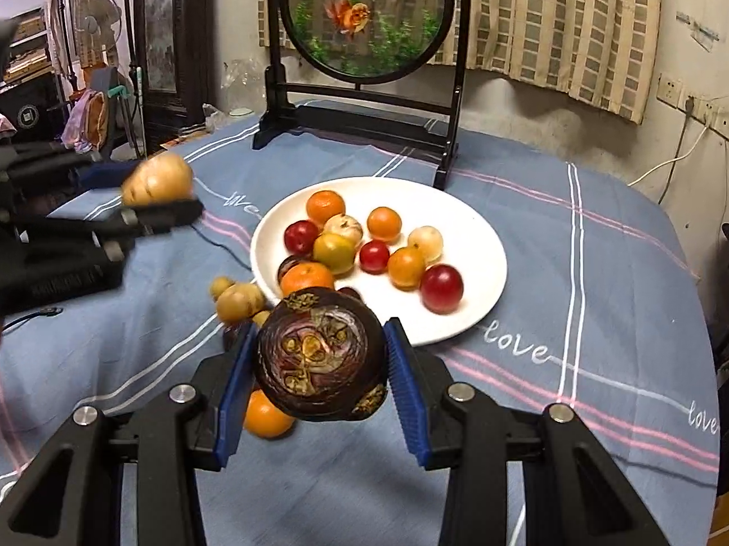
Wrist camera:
Which way along the image's horizontal axis does the plate near <473, 249> need to go to meet the wrinkled dark fruit near <320, 365>? Reply with left or right. -> left
What depth direction, closer to the camera or farther from it, takes the plate near <473, 249> to the wrinkled dark fruit near <320, 365>? -> closer
Quick check: is the wrinkled dark fruit near <320, 365> more than 20 millimetres wide? -> yes
